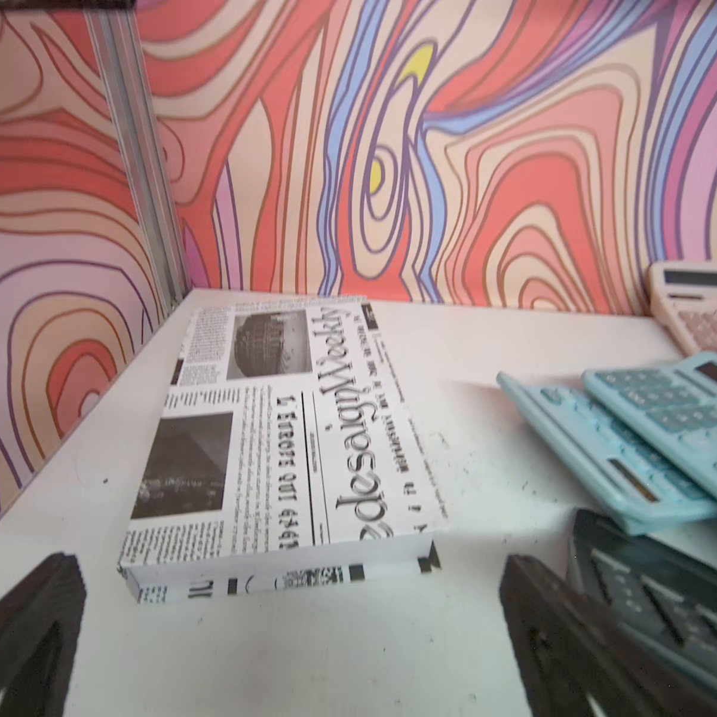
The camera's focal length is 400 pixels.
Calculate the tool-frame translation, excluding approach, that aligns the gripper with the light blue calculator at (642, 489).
201 millimeters right, 92 millimeters down.
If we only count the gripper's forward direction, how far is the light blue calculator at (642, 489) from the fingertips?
120 millimeters.
